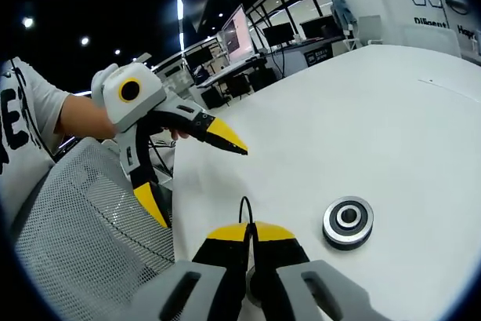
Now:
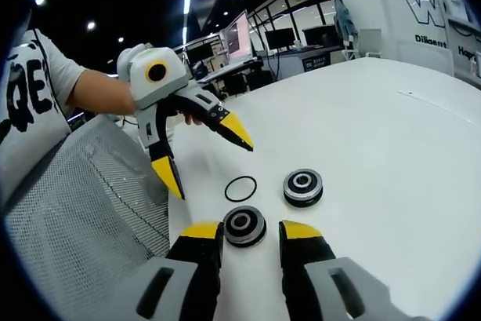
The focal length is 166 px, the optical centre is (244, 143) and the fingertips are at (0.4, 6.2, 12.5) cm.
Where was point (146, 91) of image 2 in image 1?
[122, 112]
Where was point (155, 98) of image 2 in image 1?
[134, 118]
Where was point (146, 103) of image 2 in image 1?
[125, 126]
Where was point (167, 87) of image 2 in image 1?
[144, 104]
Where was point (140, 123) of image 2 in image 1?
[121, 148]
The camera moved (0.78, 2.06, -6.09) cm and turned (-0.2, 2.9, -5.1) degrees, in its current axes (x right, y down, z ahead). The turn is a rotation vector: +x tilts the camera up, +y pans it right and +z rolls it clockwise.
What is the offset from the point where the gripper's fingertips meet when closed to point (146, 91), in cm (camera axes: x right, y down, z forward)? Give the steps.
Match in image 1: (122, 112)
Lens distortion: too large to triangulate
Depth by eye: about 16.6 cm
Right of the camera: about -11.8 cm
Down from the camera: about -6.3 cm
From the fingertips = (right, down, depth) - fingertips = (-11.8, -6.3, 16.6) - (0.4, 6.2, 12.5) = (-12.2, -12.5, 4.1) cm
Between the fingers? no
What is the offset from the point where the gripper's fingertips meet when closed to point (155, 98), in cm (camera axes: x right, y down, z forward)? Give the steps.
Match in image 1: (134, 118)
Lens distortion: noticeable, but triangulation still works here
Corrected for the turn = (134, 118) rotated by (0.2, -2.9, 5.1) degrees = (124, 106)
Shift in x = 124 - 155 = -31 px
Pixels from centre = 124 - 244 = -120 px
Depth = (focal length * move right - pixels from centre * move ahead) / shift = (166 * 0.78 - (-120) * (-6.09)) / (-31) = (129.48 - 730.8) / (-31) = -601.32 / (-31) = 19.4 cm
Right of the camera: about -12.0 cm
Down from the camera: about -6.1 cm
From the fingertips = (right, down, depth) - fingertips = (-12.0, -6.1, 19.4) - (0.4, 6.2, 12.5) = (-12.4, -12.3, 6.9) cm
Between the fingers? no
